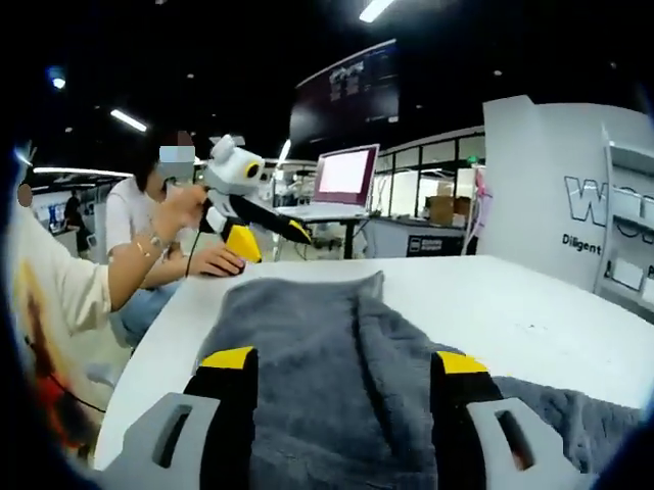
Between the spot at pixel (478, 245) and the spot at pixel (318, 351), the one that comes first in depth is the spot at pixel (318, 351).
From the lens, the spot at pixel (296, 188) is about 4.13 m away.
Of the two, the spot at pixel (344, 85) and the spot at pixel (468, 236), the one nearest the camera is the spot at pixel (344, 85).
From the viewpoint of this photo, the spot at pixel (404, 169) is 4.68 m away.
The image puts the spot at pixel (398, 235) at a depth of 2.25 m.
